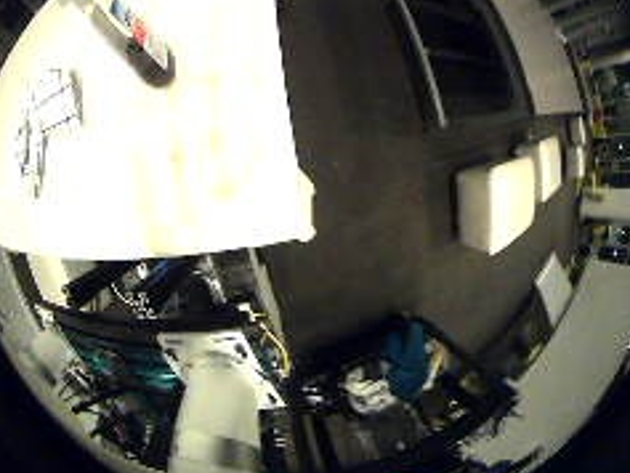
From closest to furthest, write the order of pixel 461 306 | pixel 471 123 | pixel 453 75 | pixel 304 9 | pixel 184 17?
pixel 184 17, pixel 304 9, pixel 453 75, pixel 471 123, pixel 461 306

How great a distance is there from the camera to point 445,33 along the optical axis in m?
0.746

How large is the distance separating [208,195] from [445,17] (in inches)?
77.95

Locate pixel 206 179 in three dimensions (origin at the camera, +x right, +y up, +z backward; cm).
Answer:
(-15.1, 7.0, -24.7)

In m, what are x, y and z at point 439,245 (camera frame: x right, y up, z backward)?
(0.758, -0.100, -1.134)

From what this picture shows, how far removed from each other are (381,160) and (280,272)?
2.398 feet

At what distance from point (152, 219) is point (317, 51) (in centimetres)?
102.6

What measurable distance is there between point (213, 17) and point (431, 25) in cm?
156.3

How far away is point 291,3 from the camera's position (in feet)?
1.823

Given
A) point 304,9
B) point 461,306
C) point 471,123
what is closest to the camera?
point 304,9

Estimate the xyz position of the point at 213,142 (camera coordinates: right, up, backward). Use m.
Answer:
(-0.141, 0.120, -0.235)

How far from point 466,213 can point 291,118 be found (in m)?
1.081

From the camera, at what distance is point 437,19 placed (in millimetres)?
708

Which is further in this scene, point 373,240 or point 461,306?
point 461,306

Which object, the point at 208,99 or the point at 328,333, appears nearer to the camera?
the point at 208,99

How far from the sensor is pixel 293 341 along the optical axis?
3.591 ft

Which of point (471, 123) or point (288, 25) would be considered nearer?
point (288, 25)

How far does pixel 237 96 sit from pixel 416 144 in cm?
101.8

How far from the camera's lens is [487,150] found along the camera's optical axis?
106.4 centimetres

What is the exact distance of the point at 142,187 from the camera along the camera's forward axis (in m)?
0.233

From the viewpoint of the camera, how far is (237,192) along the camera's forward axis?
26.0 cm

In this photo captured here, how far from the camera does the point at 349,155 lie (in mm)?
877

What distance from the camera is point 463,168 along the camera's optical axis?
104.5 centimetres
